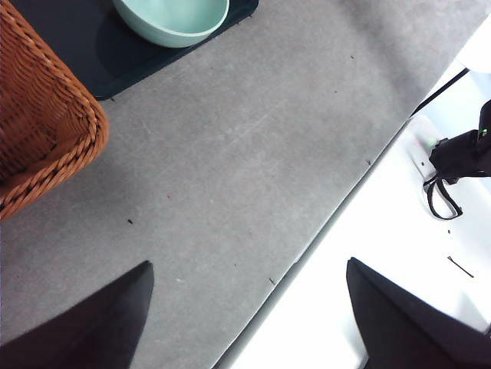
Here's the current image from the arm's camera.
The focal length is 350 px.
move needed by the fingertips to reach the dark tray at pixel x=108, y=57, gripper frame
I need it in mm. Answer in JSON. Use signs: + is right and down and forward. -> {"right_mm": -145, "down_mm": -68, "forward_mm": 270}
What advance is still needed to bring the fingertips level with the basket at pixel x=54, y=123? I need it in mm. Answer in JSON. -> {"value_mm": 191}
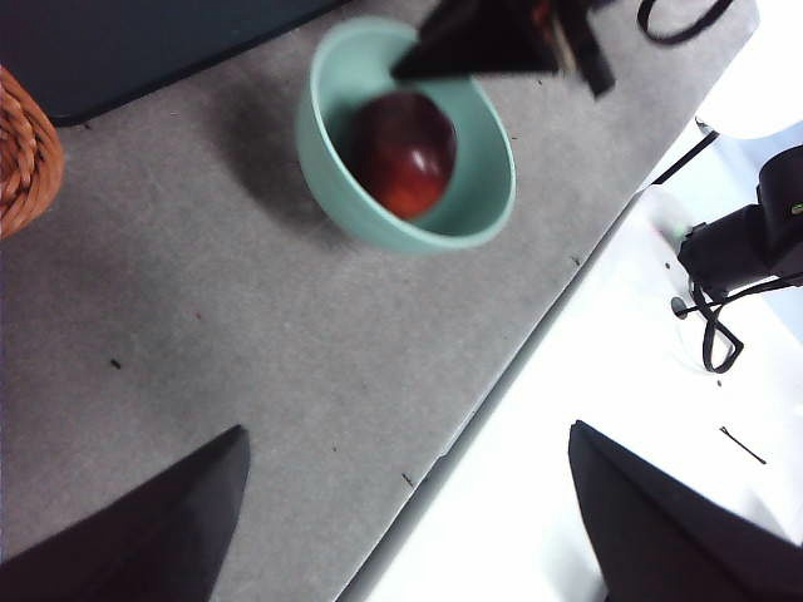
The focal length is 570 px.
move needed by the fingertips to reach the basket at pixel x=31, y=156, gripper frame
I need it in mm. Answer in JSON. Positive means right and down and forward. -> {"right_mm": -142, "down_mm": -47, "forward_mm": 114}
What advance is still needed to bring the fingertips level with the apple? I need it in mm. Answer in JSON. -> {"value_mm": 187}
